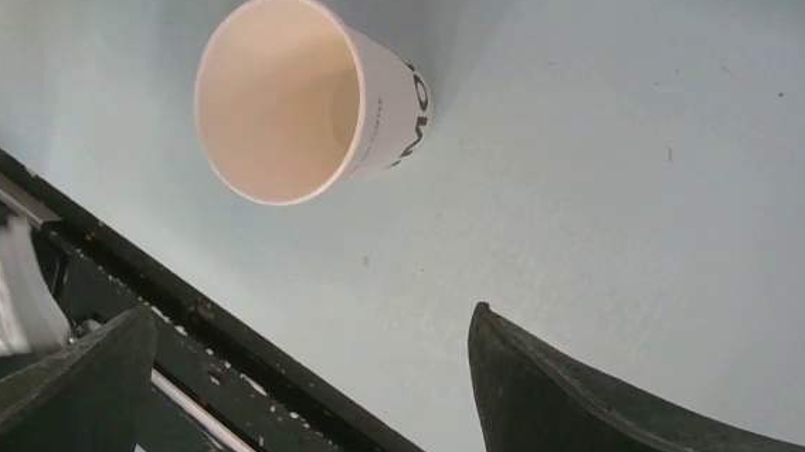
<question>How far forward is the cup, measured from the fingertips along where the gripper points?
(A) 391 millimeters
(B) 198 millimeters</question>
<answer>B</answer>
